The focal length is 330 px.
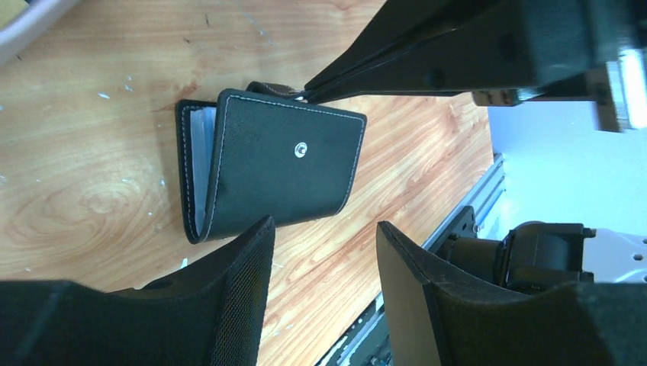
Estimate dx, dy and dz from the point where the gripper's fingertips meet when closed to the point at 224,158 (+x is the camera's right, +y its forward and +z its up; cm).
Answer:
(-4.8, 0.3, 3.1)

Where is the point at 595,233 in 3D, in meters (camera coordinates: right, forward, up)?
(0.245, 0.299, -0.044)

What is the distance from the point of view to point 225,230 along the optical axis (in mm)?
167

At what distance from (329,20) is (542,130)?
0.498 meters

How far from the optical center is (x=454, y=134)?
0.443m

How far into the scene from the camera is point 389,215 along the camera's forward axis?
0.321 m

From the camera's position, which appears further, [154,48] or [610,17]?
[154,48]

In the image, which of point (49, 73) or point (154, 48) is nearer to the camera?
point (49, 73)

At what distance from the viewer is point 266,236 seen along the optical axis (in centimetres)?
12.4

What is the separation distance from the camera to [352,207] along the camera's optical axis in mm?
278

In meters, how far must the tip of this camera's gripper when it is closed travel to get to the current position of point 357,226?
0.137

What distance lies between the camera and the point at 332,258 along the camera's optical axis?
259 millimetres

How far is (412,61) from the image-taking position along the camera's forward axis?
117 mm

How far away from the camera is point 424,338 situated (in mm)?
73

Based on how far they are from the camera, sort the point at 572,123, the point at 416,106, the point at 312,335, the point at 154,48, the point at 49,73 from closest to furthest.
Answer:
1. the point at 49,73
2. the point at 154,48
3. the point at 312,335
4. the point at 416,106
5. the point at 572,123

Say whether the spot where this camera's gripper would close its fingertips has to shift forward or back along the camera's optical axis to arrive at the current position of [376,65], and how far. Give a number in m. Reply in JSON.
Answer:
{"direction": "back", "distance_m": 0.018}

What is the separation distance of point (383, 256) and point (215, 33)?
151 mm

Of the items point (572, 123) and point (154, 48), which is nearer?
point (154, 48)

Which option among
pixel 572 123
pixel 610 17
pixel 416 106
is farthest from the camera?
pixel 572 123

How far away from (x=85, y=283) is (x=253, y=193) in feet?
0.269

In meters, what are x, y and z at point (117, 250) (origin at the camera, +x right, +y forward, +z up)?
(-0.096, 0.148, -0.029)

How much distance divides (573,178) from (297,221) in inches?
23.04

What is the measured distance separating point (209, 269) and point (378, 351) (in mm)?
269

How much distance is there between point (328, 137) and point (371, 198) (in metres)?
0.117

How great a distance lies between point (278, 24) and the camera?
21.6 centimetres

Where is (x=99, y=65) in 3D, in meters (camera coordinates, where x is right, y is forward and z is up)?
(-0.100, 0.142, 0.053)

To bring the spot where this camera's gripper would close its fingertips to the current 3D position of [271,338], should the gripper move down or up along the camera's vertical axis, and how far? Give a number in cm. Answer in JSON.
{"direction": "down", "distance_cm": 8.1}
